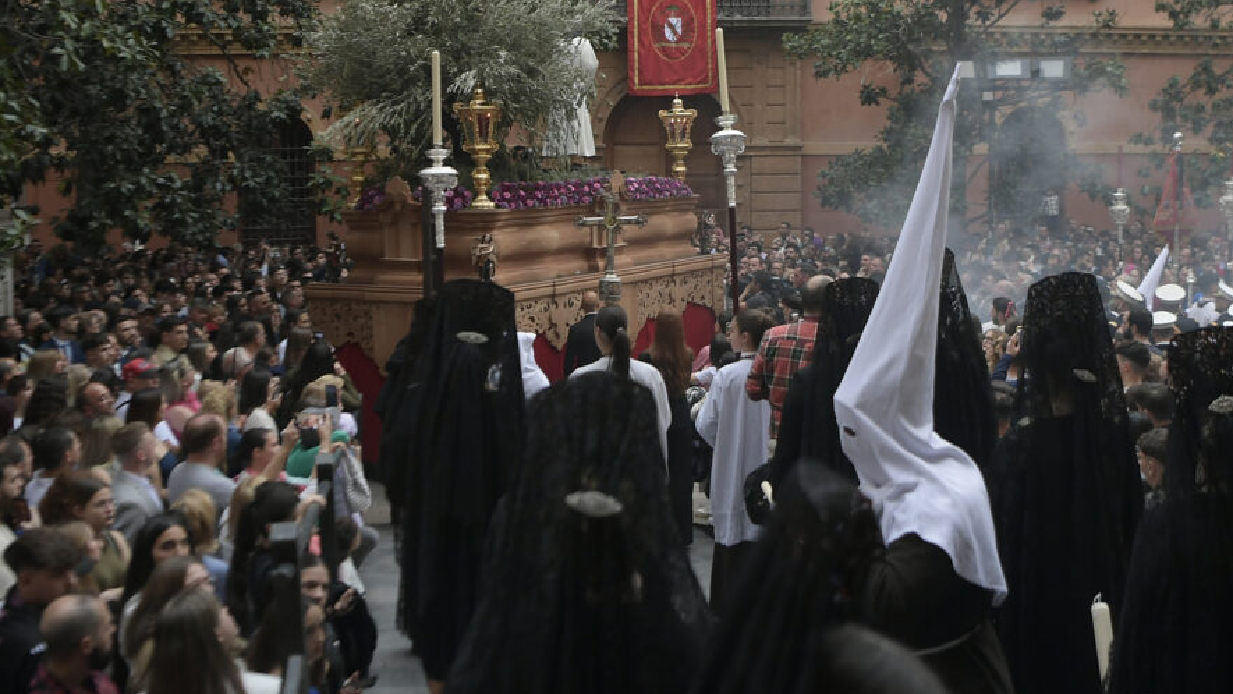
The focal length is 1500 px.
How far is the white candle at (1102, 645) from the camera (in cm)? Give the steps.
Opposite edges: (1096, 599), (1107, 675)
Real size: about 25.5 cm
Size in pixels = sqrt((1107 - 1096)^2 + (675 - 599)^2) = 77 px
Distance = focal length * real size / size in pixels = 1500 * 25.5 / 77 = 496.8 cm
